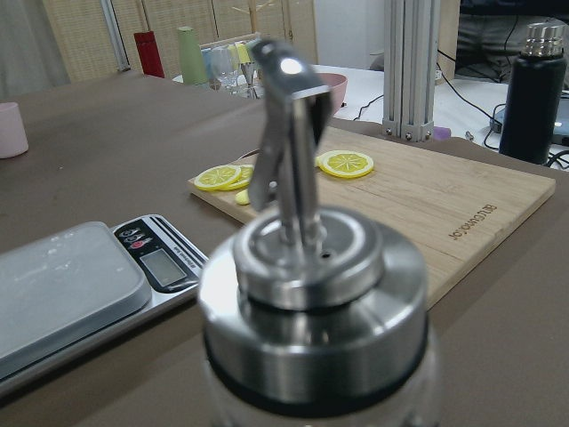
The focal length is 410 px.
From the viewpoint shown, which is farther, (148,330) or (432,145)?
(432,145)

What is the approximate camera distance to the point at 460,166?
1.480ft

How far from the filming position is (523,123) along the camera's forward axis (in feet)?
2.011

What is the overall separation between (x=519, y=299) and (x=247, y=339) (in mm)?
281

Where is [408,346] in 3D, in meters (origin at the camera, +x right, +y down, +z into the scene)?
(0.025, 0.027, 0.083)

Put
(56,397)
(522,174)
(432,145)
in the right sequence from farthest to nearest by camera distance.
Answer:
(432,145)
(522,174)
(56,397)

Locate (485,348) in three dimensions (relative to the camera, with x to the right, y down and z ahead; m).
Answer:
(0.128, 0.087, 0.262)

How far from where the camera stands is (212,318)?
8.4cm

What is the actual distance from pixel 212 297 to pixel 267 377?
0.066ft

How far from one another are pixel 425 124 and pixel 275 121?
0.514 metres

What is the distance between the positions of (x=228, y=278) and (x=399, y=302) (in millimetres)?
37

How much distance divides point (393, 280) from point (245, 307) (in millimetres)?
31

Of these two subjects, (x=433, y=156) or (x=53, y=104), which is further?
(x=53, y=104)

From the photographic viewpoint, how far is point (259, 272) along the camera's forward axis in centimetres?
8.2

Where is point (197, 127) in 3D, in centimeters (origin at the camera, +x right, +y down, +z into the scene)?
(-15.9, -15.3, 74.4)

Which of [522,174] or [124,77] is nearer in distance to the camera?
[522,174]

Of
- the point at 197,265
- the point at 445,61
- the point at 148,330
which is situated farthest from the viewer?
the point at 445,61

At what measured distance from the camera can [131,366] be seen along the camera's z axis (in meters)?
0.283

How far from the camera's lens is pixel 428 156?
1.586 ft

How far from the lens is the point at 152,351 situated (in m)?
0.293

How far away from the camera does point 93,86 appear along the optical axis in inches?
47.97

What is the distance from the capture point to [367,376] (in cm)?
7.9

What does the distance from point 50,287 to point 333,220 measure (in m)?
0.290
